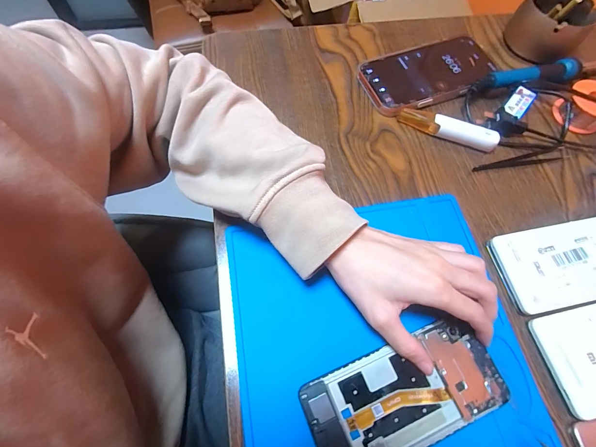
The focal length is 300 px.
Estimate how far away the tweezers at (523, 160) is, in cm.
32.8
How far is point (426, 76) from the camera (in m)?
0.36
